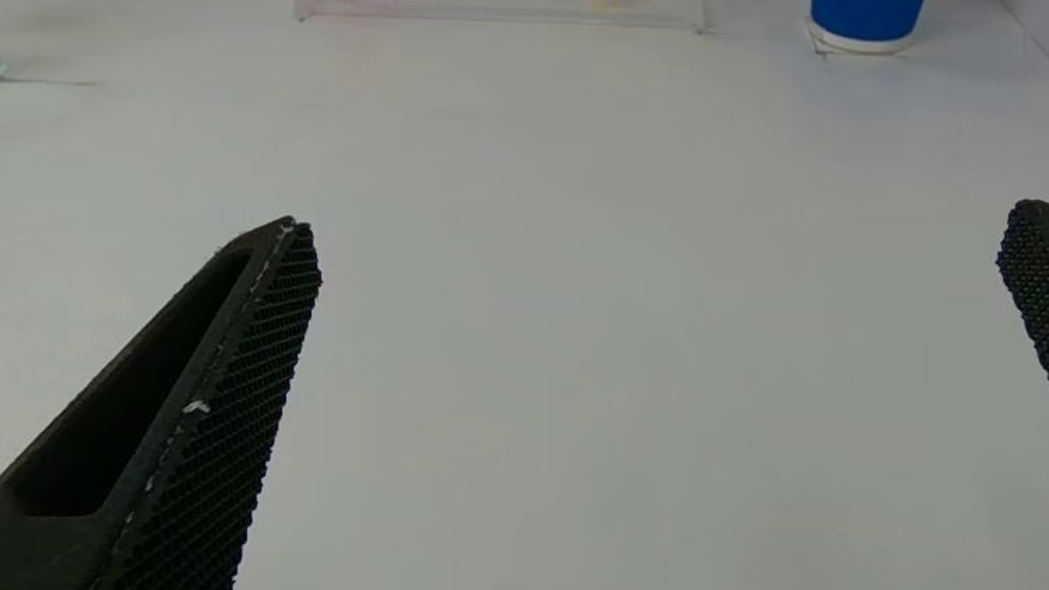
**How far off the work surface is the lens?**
216 mm.

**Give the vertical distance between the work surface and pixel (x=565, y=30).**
0 mm.

